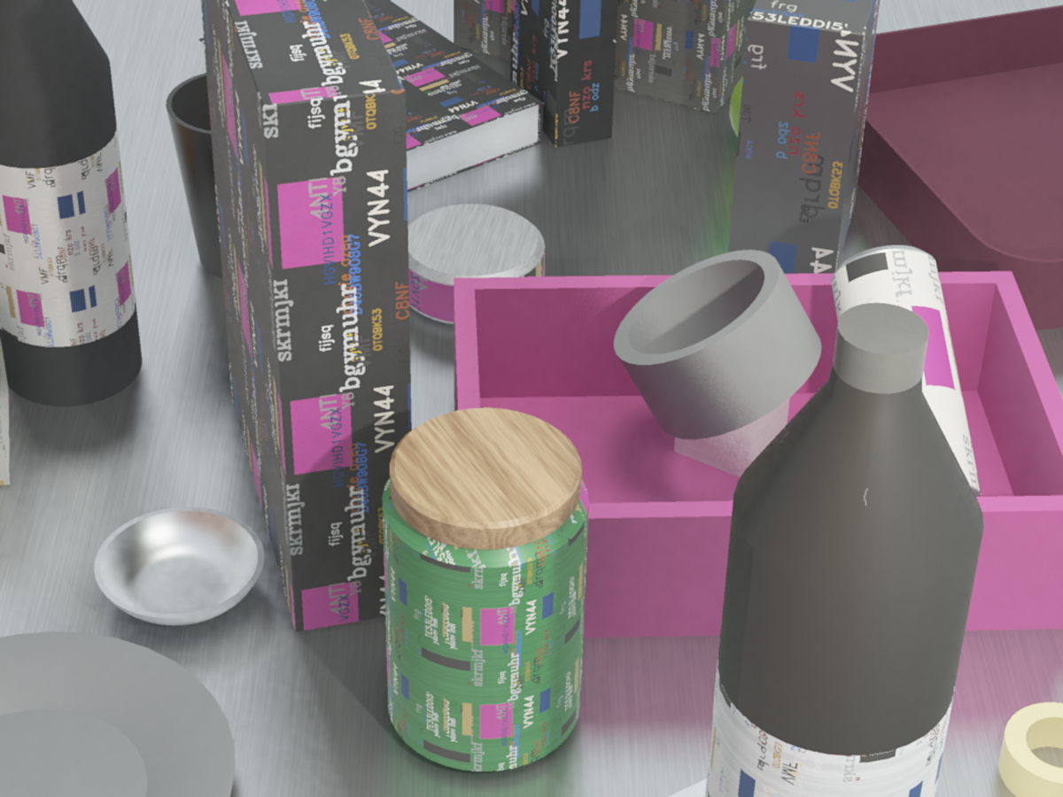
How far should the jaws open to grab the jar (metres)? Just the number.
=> 0.09
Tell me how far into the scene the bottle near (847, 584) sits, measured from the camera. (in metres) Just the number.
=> 0.74
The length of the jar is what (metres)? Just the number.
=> 0.16
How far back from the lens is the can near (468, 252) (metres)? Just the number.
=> 1.27
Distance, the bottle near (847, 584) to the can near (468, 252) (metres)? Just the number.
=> 0.56
